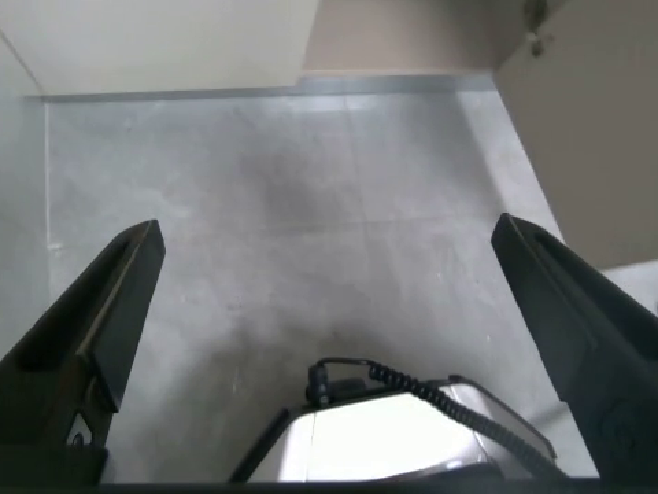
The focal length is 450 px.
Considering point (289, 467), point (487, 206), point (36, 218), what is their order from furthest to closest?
point (487, 206) → point (36, 218) → point (289, 467)

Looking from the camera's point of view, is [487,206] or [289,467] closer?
[289,467]

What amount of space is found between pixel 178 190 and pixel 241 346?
293 millimetres

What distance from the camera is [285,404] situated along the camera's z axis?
737 mm

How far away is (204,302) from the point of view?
739 mm

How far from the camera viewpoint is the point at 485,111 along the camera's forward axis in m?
0.950

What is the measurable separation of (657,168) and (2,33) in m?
0.855

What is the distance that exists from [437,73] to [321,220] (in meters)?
0.327

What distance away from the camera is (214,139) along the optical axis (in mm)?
804

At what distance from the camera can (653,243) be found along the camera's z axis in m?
0.647

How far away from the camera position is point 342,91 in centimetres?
87.7

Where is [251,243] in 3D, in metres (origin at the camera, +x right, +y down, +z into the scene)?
(-0.137, -0.006, 0.782)

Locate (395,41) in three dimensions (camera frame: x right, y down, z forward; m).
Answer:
(0.113, -0.353, 0.784)

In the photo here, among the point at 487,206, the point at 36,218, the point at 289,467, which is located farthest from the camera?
the point at 487,206

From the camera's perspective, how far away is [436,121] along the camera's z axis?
3.011 feet

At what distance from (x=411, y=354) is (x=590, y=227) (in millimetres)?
354

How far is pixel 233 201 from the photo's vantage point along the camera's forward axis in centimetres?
79.2

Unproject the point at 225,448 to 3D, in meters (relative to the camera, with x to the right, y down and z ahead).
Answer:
(-0.166, 0.322, 0.701)

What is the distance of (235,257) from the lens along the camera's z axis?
76.9 cm

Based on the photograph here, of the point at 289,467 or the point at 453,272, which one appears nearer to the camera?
the point at 289,467

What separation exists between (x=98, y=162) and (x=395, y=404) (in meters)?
0.616

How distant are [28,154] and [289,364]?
1.748ft
